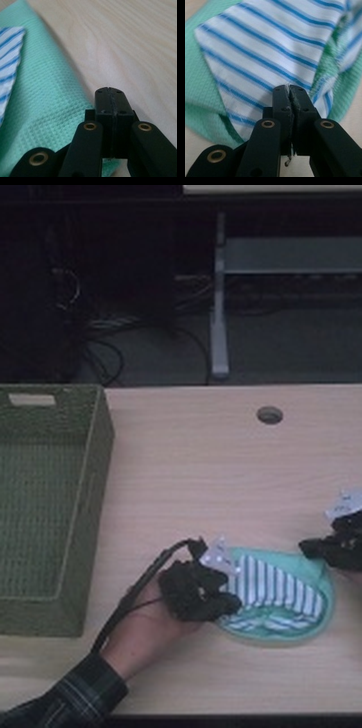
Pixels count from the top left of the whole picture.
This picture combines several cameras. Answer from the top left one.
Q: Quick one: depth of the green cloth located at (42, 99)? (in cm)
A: 9.5 cm.
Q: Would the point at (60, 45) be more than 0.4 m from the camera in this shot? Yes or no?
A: No.
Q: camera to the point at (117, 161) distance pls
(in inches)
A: 3.6 in.
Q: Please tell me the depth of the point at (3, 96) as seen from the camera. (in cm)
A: 10.2 cm.
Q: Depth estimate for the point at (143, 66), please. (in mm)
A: 136 mm.
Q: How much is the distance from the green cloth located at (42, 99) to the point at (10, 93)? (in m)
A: 0.023 m.
